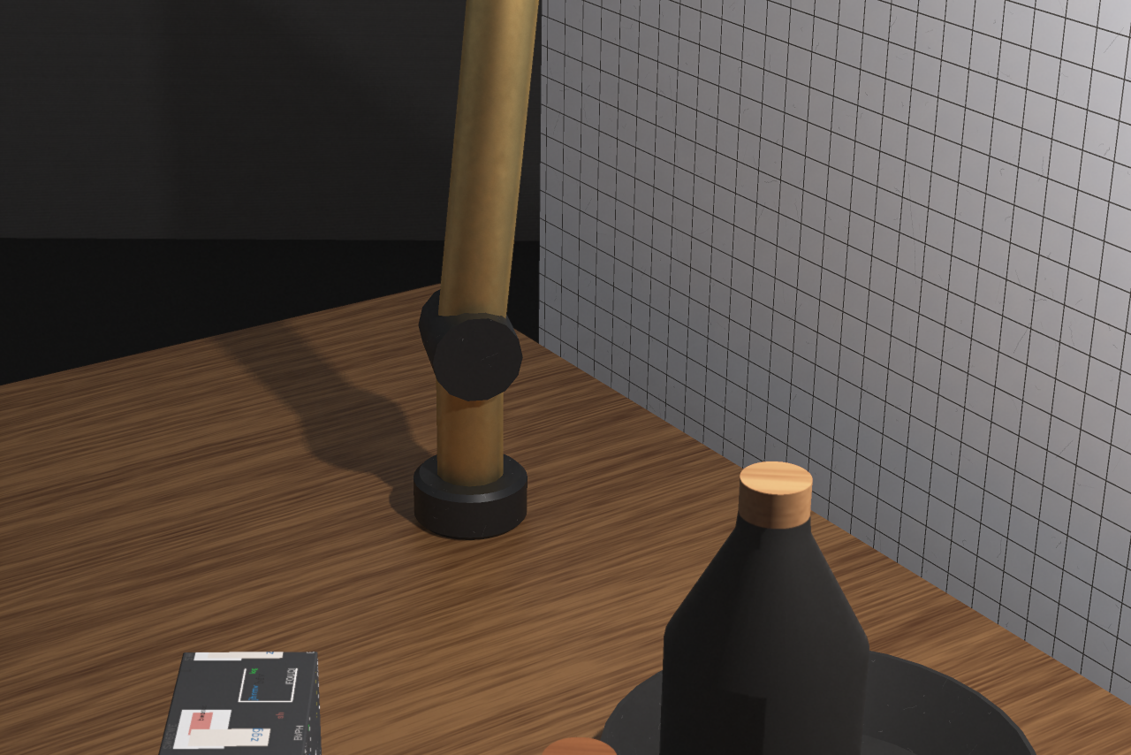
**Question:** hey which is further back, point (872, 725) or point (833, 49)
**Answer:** point (833, 49)

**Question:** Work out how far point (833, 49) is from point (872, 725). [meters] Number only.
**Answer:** 0.54

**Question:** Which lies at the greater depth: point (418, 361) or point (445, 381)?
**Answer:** point (418, 361)

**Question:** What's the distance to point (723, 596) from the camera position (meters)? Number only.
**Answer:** 0.89

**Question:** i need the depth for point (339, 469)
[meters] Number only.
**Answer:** 1.58

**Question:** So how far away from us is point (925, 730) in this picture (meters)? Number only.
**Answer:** 1.25

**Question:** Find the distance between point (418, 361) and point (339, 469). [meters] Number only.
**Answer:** 0.20

